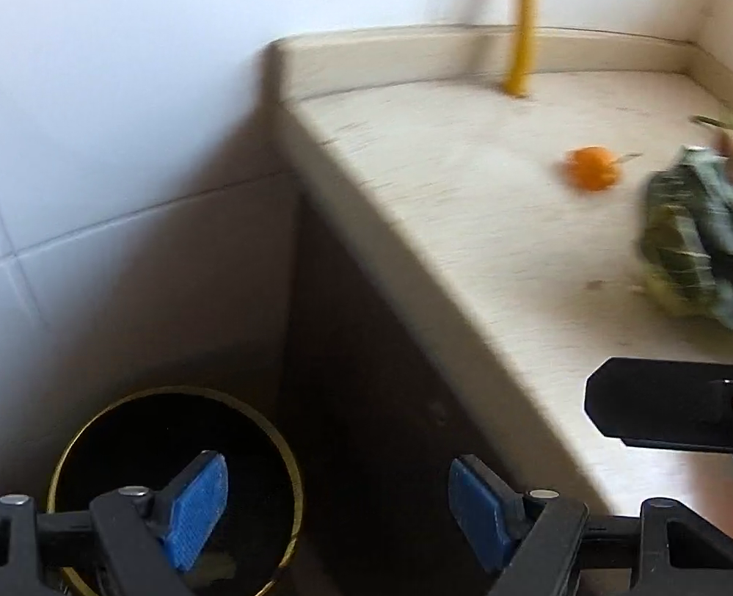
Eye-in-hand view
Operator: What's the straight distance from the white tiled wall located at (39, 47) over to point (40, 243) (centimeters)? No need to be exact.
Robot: I'd say 14 cm.
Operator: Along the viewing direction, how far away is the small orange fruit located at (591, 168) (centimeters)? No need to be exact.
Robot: Approximately 33 cm.
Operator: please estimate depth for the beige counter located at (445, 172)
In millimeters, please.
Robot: That's 322 mm.
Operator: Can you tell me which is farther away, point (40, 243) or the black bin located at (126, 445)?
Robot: The black bin located at (126, 445) is the farther one.
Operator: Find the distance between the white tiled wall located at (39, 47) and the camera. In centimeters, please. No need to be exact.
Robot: The white tiled wall located at (39, 47) sits about 24 cm away.
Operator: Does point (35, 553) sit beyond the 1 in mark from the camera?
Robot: Yes.
